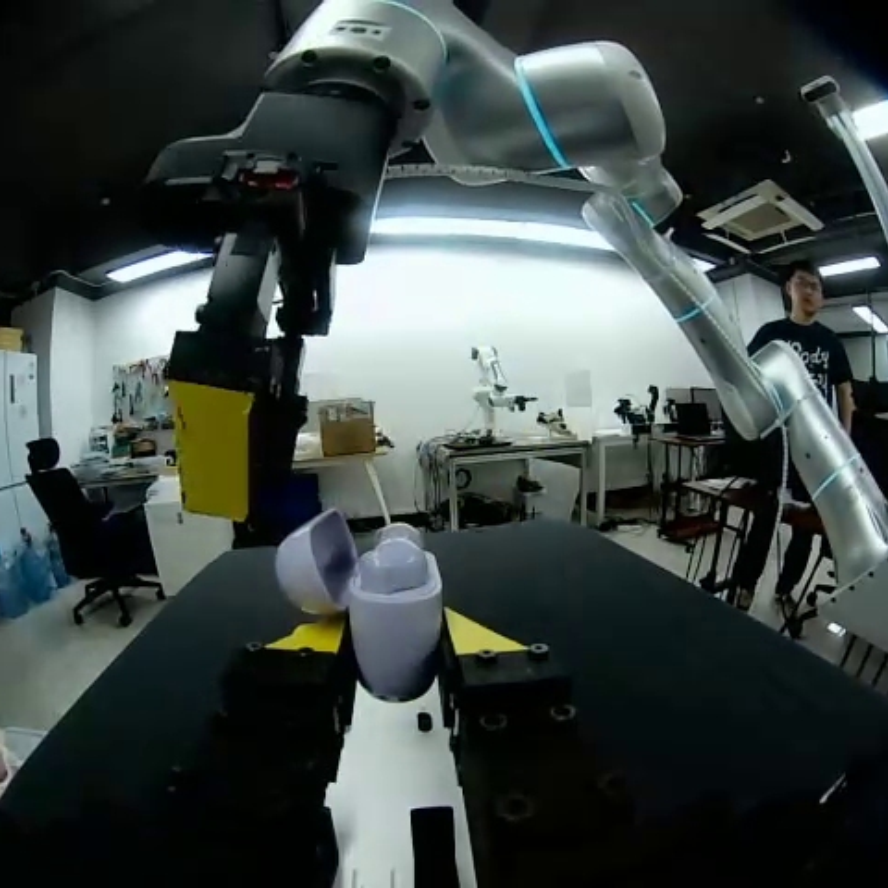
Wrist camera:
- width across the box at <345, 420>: 0.35m
